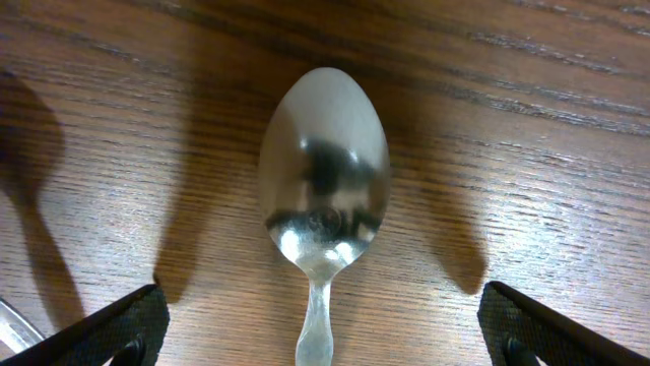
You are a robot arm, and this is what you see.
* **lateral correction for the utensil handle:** 0.2cm to the left.
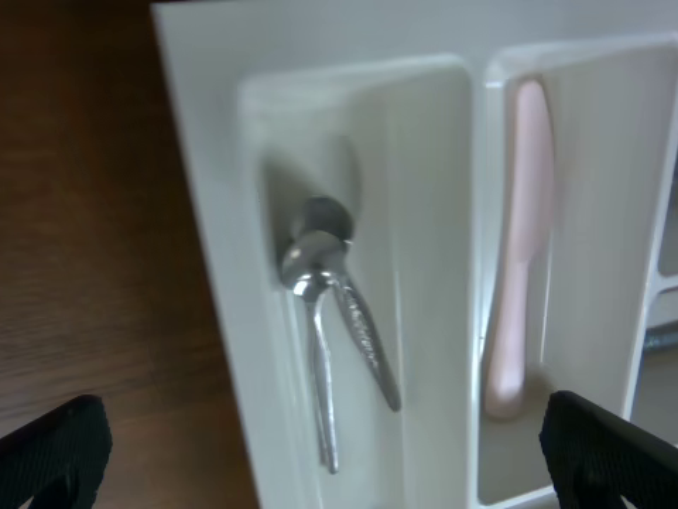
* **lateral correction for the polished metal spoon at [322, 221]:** 0.2cm to the left.
